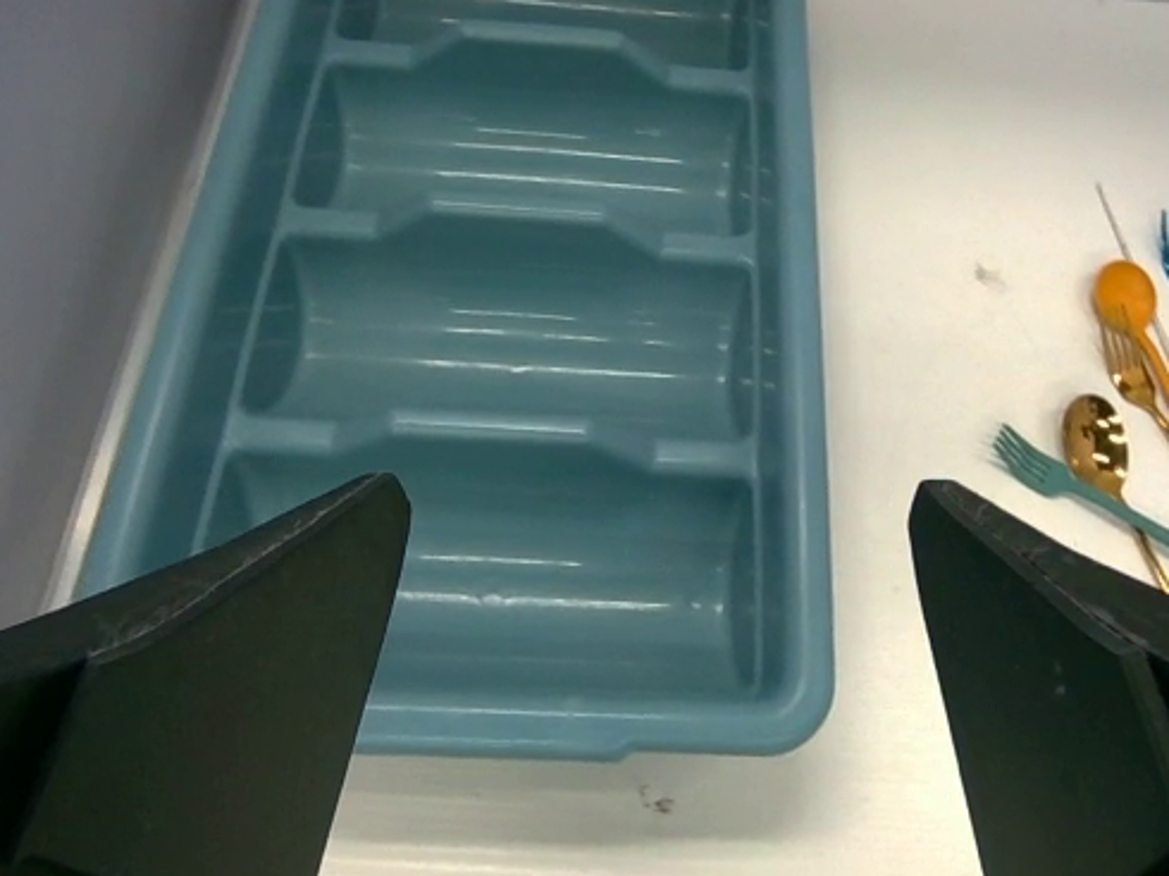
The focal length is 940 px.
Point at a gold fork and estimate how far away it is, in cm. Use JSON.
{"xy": [1127, 368], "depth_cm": 54.6}
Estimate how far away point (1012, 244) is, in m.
0.58
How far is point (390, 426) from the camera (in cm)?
41.3
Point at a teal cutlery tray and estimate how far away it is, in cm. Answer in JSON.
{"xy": [497, 261], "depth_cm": 49.3}
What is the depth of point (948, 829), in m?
0.43
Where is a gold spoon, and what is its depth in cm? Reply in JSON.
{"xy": [1096, 447], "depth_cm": 50.6}
